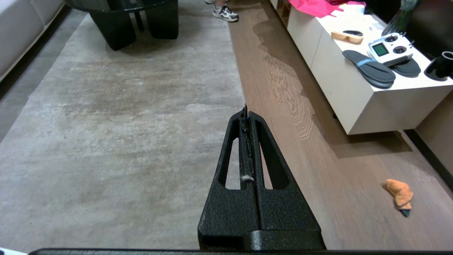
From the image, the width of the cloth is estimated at 8.1 centimetres.
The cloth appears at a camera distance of 102.8 centimetres.
